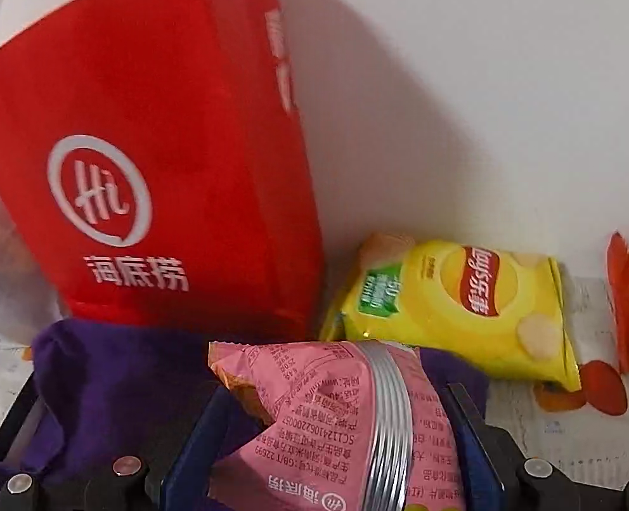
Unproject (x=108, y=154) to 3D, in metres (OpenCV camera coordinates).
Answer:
(-0.117, -0.059, 0.195)

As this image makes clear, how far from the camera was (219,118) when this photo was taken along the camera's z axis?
16.8cm

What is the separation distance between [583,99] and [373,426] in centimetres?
27.6

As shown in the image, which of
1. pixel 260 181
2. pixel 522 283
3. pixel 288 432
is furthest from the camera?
pixel 522 283

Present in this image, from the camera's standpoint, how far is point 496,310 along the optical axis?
0.251m

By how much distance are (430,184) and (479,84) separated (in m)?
0.090

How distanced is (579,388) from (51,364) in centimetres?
42.6

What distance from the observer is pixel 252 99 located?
0.181 metres

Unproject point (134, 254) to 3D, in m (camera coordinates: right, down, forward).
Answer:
(-0.122, -0.002, 0.245)

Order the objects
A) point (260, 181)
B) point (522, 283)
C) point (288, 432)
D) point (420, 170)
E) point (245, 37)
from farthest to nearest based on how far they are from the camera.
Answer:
point (420, 170) → point (522, 283) → point (260, 181) → point (245, 37) → point (288, 432)

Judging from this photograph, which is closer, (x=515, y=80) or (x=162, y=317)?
(x=515, y=80)

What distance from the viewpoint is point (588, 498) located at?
0.057 m

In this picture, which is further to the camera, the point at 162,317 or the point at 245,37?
the point at 162,317

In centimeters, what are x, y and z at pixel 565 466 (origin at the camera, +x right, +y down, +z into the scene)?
(15.9, 13.2, 18.3)

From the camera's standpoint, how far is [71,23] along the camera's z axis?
14.2 centimetres

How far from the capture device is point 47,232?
0.251 m

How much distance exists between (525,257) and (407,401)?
0.786 ft

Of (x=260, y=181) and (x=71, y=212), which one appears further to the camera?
(x=71, y=212)

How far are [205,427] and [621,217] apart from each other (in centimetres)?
36.1

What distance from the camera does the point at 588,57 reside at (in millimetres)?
200

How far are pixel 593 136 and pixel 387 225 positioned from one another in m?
0.190

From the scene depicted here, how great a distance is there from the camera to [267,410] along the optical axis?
107 millimetres

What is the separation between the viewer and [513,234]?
30.7cm
